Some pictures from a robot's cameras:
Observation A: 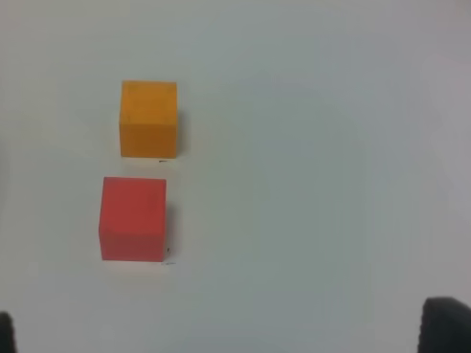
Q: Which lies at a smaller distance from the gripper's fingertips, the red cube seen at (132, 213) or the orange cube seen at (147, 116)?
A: The red cube
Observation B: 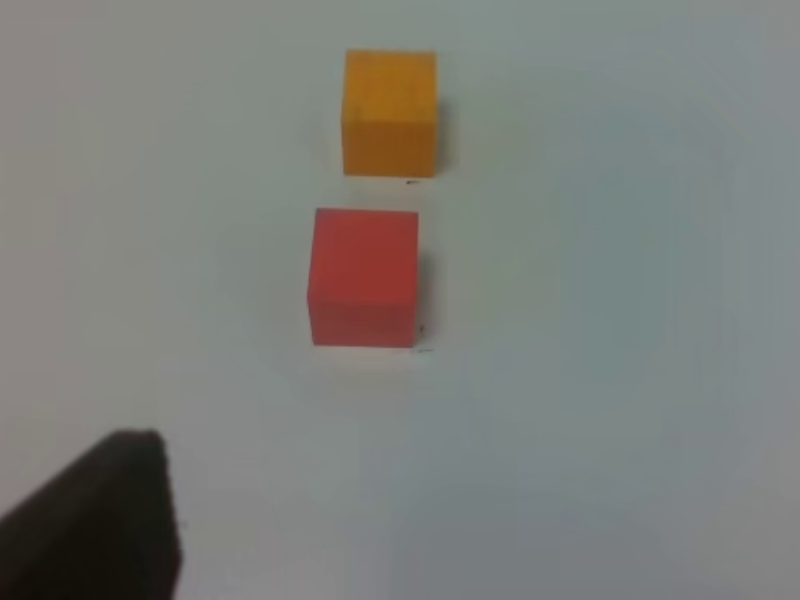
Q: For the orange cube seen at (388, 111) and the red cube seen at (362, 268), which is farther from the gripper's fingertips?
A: The orange cube
